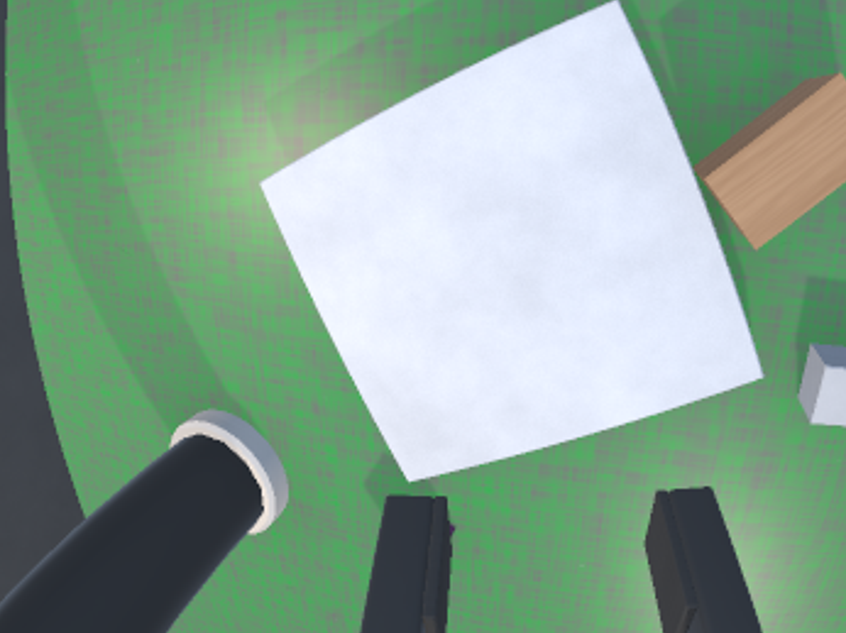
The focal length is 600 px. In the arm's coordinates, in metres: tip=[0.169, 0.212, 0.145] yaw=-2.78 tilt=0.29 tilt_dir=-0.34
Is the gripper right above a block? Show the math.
Block: pixel (790, 157)
Where the gripper would land: (598, 326)
Gap right in the image ≈ 0.071 m
Gap up in the image ≈ 0.076 m
Image right, in the arm's axes = (cos(yaw), sin(yaw)) = (cos(-2.78), sin(-2.78)) = (-0.935, -0.354)
Image up, in the arm's axes = (-sin(yaw), cos(yaw)) = (0.354, -0.935)
Move = gap right × image right + gap up × image up = 0.071 × (-0.935, -0.354) + 0.076 × (0.354, -0.935) = (-0.039, -0.096) m
Target = tip + move = (0.169, 0.212) + (-0.039, -0.096) = (0.130, 0.116) m
Length of the move = √((-0.039)² + (-0.096)²) = 0.104 m
Lined up (within 0.02 m)? 0.104 ≥ 0.02, so no
